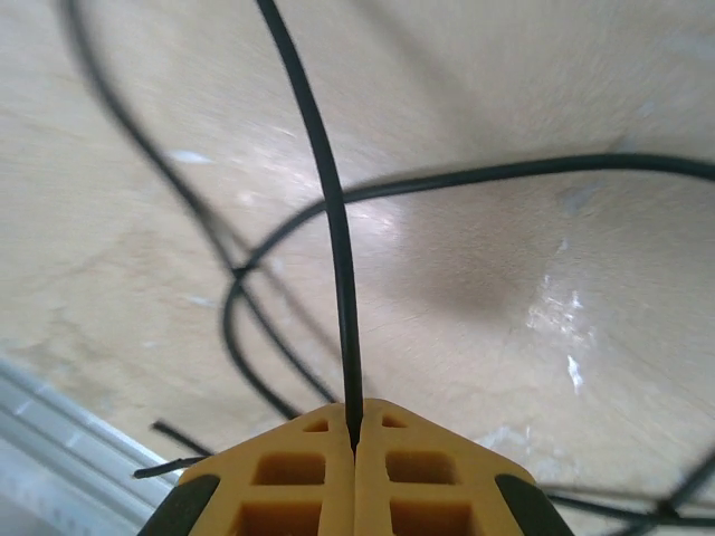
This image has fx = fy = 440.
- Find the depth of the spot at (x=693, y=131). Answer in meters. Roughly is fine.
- 0.08 m
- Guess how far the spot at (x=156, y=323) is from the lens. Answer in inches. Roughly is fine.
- 6 in
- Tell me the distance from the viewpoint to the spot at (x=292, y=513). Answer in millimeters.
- 60 mm
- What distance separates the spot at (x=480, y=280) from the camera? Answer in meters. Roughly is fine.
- 0.11 m
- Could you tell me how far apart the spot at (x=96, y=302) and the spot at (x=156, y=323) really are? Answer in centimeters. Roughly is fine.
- 3 cm
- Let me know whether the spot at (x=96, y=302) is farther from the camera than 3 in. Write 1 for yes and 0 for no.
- 1
